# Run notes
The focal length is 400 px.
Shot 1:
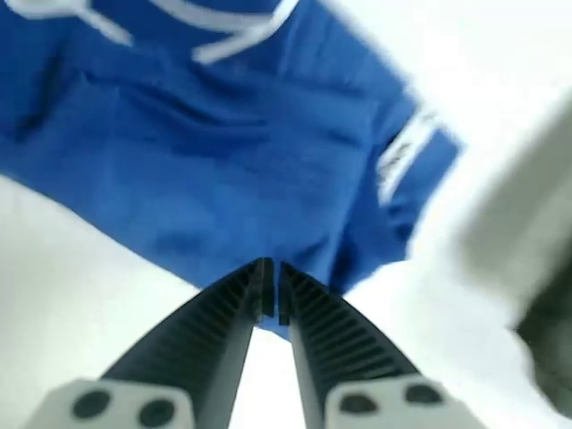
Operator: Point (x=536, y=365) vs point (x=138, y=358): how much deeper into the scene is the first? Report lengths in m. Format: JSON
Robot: {"result_m": 0.064}
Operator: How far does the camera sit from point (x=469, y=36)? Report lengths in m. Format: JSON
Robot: {"result_m": 0.165}
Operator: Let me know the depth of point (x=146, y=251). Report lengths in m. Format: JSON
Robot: {"result_m": 0.169}
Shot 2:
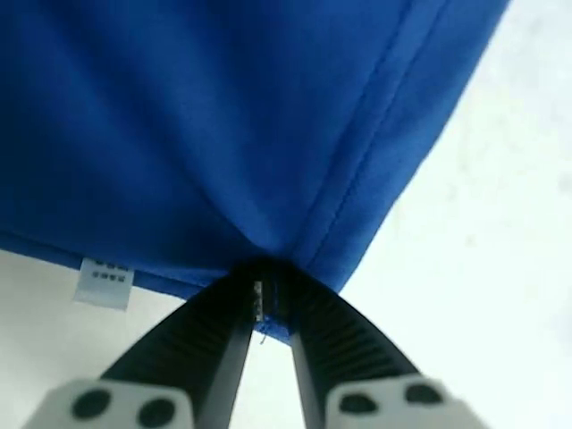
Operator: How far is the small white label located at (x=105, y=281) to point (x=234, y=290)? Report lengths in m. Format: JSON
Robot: {"result_m": 0.048}
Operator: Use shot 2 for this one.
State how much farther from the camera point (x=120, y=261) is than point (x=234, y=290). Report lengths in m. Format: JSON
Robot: {"result_m": 0.025}
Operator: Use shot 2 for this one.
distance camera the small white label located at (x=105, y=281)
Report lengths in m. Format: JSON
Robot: {"result_m": 0.131}
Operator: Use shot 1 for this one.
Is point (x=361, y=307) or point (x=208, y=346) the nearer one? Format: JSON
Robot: {"result": "point (x=208, y=346)"}
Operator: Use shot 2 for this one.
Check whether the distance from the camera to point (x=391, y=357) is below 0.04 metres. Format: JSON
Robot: {"result": false}
